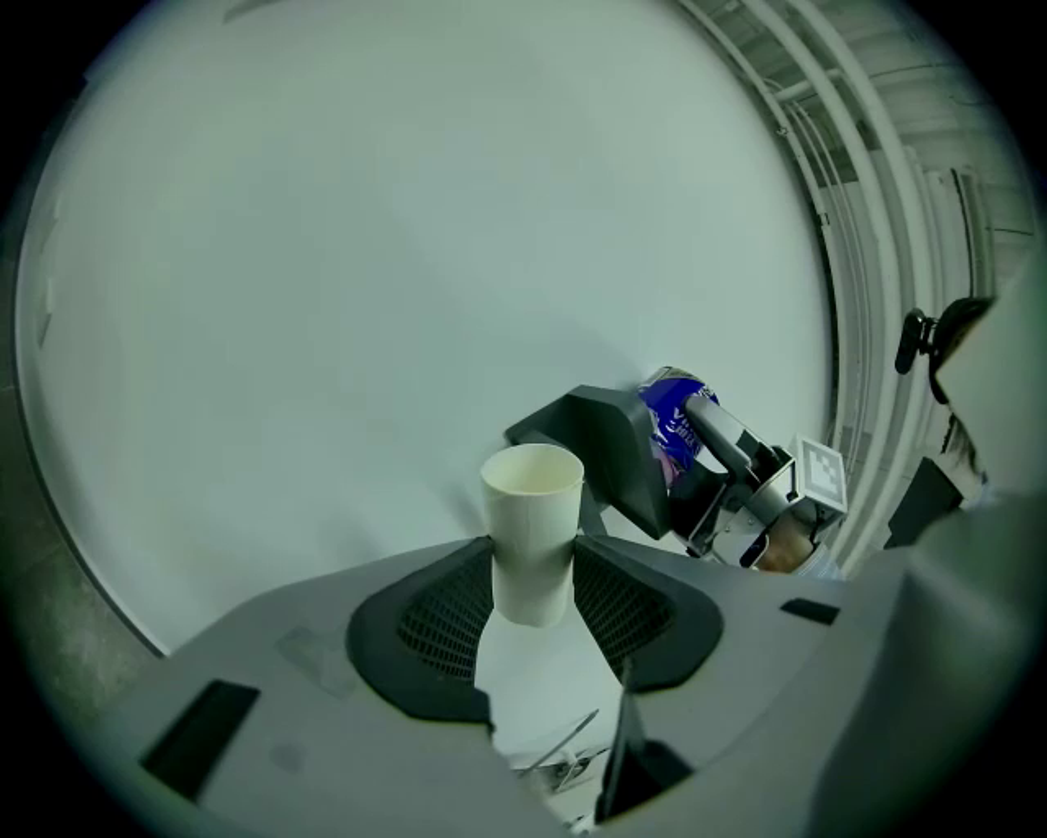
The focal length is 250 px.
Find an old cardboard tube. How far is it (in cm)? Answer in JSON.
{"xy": [530, 508], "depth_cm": 8.5}
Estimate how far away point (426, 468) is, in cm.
22.6
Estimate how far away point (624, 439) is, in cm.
20.2
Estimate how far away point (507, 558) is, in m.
0.09
